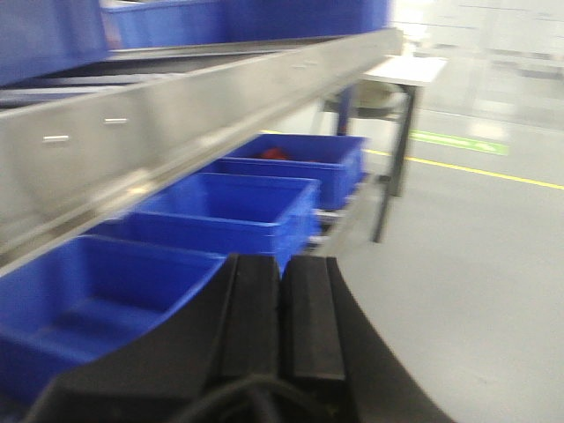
Of pixel (133, 235) and pixel (274, 408), which has the smaller depth?
Of pixel (133, 235) and pixel (274, 408), the shallower in depth is pixel (274, 408).

Say whether pixel (185, 201) sits closer to the lens than pixel (350, 336) does. Return a boolean.
False

100 cm — is pixel (480, 177) closer than that to the camera? Return a boolean.
False

What's the depth to pixel (256, 294), in centimetres?
The depth at pixel (256, 294) is 9.9 cm.

What's the camera's distance to pixel (72, 270), in centimetres?
Pixel (72, 270) sits 97.7 cm from the camera.

